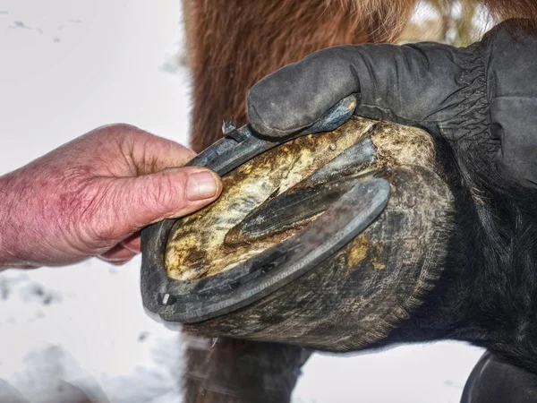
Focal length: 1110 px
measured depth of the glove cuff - 63.0 cm
